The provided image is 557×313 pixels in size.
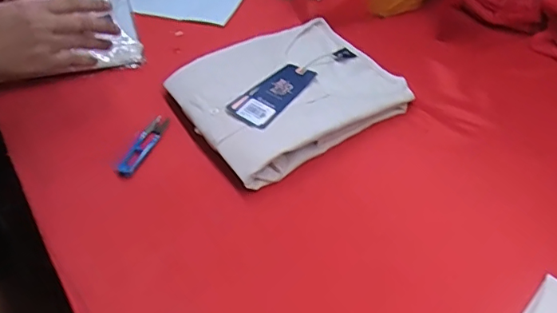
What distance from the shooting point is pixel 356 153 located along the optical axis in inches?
23.67

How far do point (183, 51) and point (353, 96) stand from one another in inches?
10.31

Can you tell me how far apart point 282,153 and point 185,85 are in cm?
17.4

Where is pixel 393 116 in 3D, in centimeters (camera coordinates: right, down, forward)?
(14.2, -4.9, 63.1)

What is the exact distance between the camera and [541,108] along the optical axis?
0.649 m

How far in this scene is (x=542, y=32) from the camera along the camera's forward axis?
727 mm

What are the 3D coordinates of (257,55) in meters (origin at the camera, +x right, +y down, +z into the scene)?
(-0.028, -0.132, 0.670)

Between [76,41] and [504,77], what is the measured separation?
1.789 ft

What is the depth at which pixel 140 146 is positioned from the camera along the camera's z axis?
23.92 inches

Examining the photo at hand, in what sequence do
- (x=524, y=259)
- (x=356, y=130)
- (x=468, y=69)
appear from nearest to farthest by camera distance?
(x=524, y=259), (x=356, y=130), (x=468, y=69)

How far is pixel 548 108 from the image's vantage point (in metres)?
0.648

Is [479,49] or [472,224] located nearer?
[472,224]

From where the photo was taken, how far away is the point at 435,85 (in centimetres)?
68.4

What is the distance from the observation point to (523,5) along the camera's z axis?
71.4 cm

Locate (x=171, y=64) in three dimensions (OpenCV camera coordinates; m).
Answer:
(-0.149, -0.128, 0.711)

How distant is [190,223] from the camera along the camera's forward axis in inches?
21.74

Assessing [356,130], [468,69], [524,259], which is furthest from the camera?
[468,69]

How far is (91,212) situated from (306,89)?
283mm

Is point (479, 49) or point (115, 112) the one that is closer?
point (115, 112)

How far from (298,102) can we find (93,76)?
289 mm

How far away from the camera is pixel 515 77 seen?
2.261 ft

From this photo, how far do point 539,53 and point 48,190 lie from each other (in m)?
0.651

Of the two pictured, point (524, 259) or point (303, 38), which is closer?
point (524, 259)
